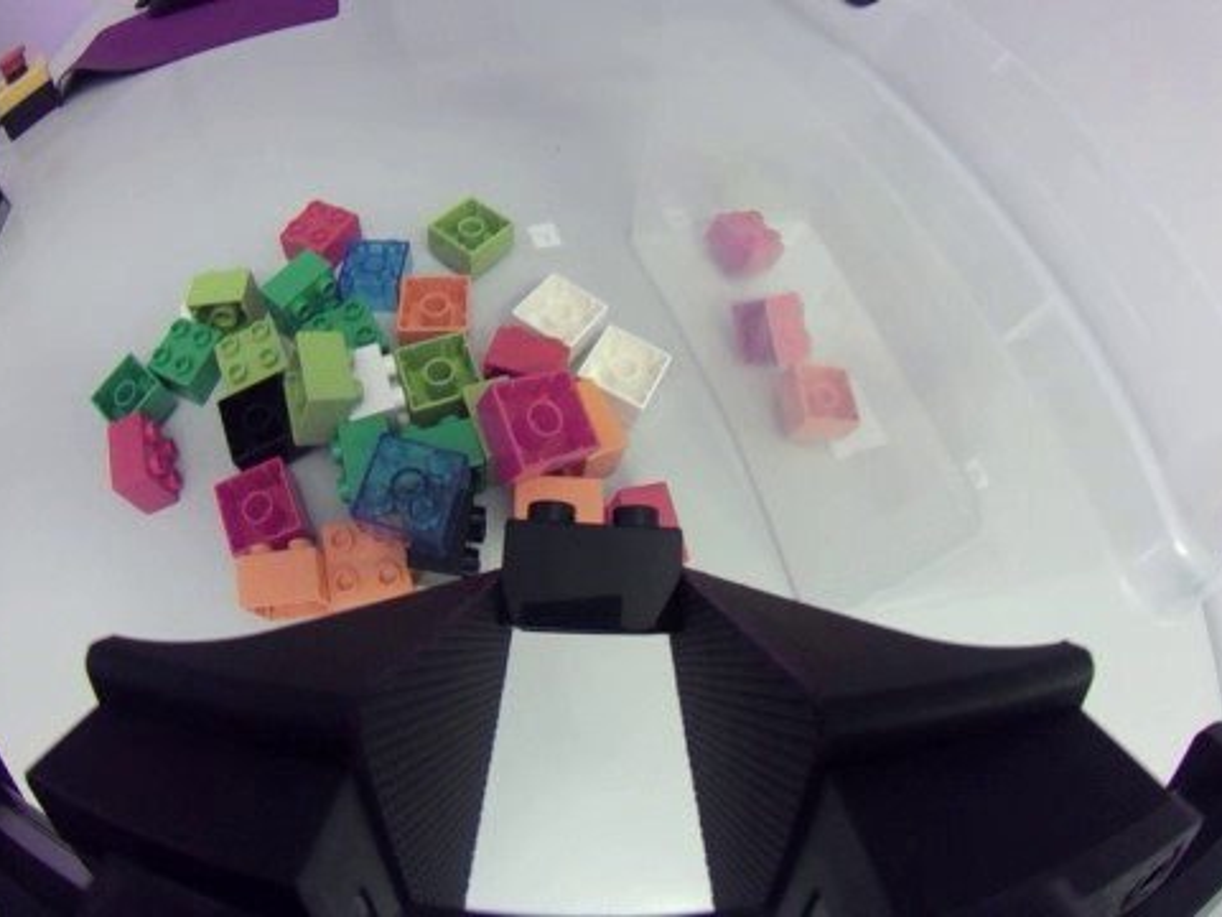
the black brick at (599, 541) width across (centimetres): 1.8
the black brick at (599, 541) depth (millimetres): 97
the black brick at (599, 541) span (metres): 0.030
